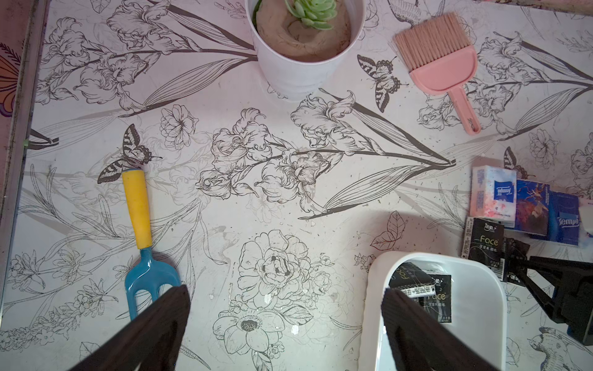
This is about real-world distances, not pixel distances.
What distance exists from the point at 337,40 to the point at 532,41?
1.348 feet

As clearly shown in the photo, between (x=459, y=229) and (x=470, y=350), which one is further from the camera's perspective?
(x=459, y=229)

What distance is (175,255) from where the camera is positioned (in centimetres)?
29.8

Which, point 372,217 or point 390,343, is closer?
point 390,343

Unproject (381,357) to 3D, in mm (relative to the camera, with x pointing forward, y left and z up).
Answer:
(304, -137, -241)

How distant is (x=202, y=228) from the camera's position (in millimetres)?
304

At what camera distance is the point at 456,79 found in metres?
0.351

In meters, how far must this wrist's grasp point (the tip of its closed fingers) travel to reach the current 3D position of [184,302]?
0.046

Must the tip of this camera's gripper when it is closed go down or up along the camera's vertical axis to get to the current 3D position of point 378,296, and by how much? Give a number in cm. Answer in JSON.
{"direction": "down", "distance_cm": 8.1}

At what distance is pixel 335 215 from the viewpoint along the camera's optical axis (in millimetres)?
320

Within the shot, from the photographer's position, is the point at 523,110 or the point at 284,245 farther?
the point at 523,110

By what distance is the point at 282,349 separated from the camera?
11.74 inches

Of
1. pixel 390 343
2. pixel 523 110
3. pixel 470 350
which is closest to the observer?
pixel 470 350

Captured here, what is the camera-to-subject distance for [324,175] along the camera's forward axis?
324mm

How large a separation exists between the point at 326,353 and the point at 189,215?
274 millimetres

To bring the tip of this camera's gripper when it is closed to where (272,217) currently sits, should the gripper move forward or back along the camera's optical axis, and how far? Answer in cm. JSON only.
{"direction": "forward", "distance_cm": 21.8}

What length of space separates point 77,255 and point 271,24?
383 mm

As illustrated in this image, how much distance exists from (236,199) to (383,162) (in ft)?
0.779

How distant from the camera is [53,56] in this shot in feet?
1.018

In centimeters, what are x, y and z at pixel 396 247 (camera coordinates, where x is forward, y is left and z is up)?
(32.3, -16.7, -9.5)

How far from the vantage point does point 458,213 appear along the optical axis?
33.5 centimetres

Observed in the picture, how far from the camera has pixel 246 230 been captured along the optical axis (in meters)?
0.309

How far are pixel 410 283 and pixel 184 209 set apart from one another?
327mm

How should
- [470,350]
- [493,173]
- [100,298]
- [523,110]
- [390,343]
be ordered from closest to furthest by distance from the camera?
1. [470,350]
2. [390,343]
3. [100,298]
4. [493,173]
5. [523,110]

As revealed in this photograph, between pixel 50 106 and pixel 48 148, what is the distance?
0.059 meters

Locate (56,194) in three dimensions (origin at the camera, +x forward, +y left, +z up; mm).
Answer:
(293, 329, -17)

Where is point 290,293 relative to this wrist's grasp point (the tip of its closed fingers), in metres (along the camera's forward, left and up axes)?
(0.210, -0.002, -0.103)
